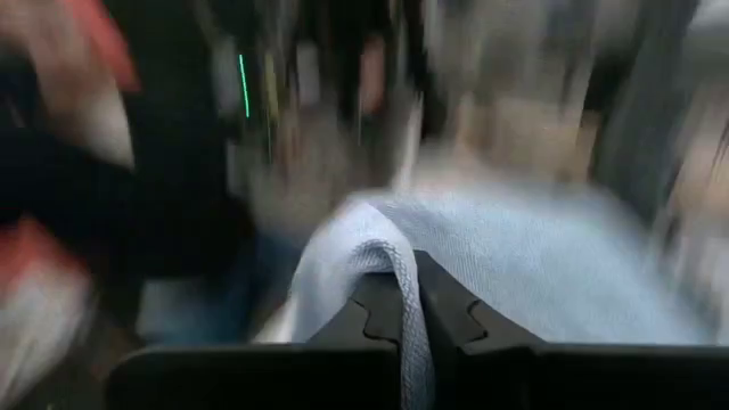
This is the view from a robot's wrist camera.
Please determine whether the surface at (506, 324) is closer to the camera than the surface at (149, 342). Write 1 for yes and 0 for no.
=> 1
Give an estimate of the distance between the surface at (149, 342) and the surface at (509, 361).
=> It comes to 108.1 centimeters.
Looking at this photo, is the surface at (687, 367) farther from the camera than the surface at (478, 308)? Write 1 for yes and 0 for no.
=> 0
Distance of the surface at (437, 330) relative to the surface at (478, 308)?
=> approx 0.9 centimeters
